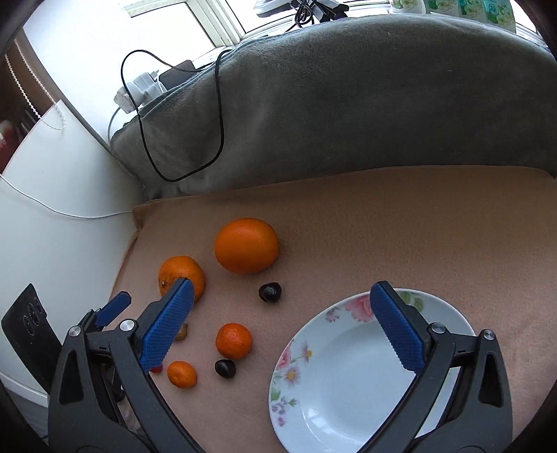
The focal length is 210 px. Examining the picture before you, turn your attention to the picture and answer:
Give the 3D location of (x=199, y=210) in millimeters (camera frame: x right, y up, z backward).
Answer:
(-145, 17, -372)

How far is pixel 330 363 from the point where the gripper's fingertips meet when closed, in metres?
0.106

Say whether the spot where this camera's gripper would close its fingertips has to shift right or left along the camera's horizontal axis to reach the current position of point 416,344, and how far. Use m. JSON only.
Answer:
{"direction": "right", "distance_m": 0.050}

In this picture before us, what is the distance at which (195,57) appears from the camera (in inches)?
24.63

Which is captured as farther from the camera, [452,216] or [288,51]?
[452,216]

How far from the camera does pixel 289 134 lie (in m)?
0.216

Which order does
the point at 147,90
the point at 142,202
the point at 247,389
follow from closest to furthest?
the point at 247,389 < the point at 147,90 < the point at 142,202

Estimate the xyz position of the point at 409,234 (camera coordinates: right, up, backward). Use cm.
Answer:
(13.8, -1.5, -19.9)

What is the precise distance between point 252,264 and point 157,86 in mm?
311

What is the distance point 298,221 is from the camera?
27.1 cm

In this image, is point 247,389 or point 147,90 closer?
point 247,389

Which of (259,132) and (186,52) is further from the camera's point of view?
(186,52)

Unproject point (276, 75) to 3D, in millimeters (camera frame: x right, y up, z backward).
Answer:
(-3, 135, -168)

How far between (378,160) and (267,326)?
0.228 metres

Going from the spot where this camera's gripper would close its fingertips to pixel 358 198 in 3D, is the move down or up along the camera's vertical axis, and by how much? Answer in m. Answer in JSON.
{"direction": "up", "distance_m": 0.062}

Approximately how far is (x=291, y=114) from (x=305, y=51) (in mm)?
68

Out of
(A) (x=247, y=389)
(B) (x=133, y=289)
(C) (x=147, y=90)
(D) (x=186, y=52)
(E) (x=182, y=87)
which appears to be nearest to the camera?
(A) (x=247, y=389)

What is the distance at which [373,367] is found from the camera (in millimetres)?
144

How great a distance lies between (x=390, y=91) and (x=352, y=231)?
15.5 centimetres

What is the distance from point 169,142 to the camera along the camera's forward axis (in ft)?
0.894

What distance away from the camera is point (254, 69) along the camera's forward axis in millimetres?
173

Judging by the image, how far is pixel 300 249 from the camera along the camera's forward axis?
0.817ft

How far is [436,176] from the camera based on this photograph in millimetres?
206

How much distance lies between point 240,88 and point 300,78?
0.225 ft

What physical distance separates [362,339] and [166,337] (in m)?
0.161

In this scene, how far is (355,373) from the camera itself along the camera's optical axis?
147 millimetres

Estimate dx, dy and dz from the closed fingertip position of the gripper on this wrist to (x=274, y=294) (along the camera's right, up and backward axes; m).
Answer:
(-0.007, -0.042, -0.087)
